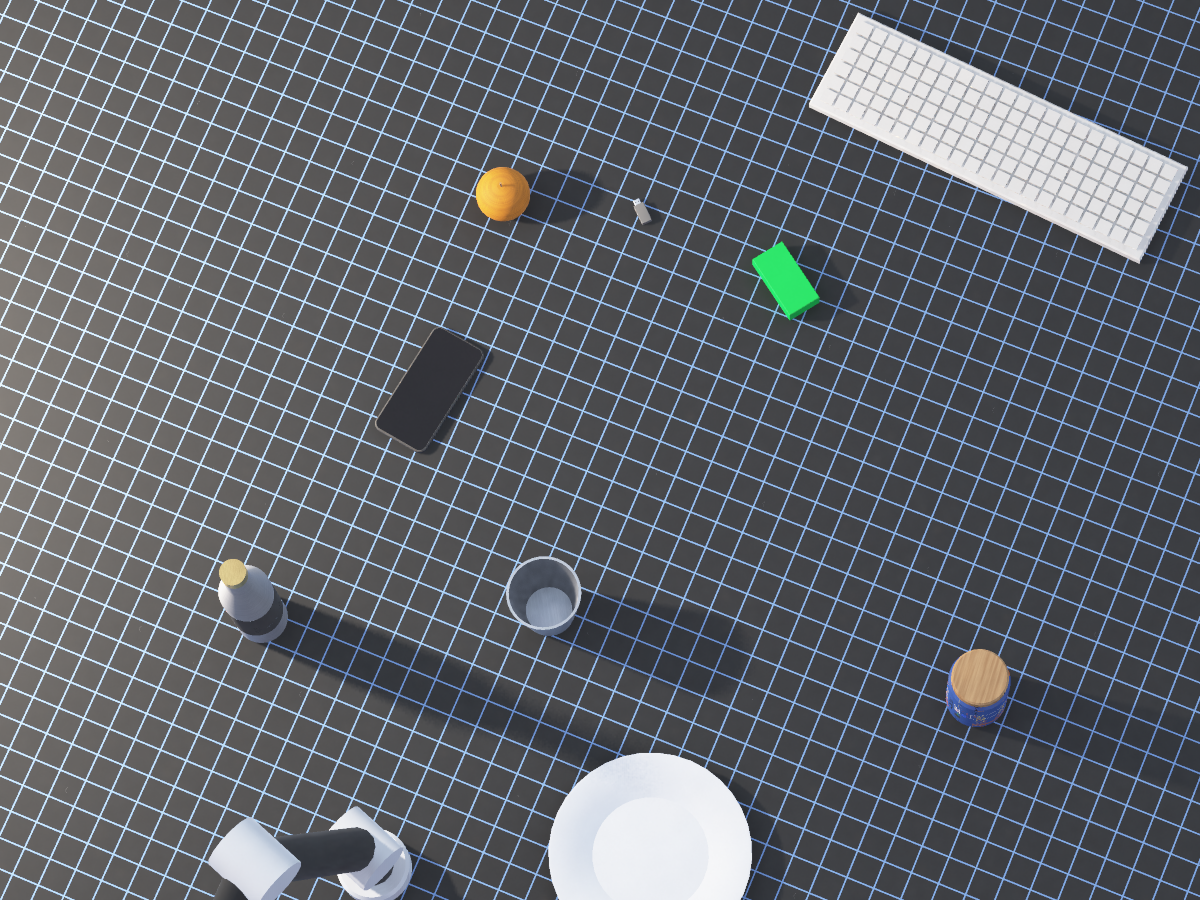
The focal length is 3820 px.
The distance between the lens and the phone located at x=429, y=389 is 4.48 meters.
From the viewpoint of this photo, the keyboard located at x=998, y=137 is 4.51 meters away.
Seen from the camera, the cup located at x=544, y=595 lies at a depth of 4.41 meters.
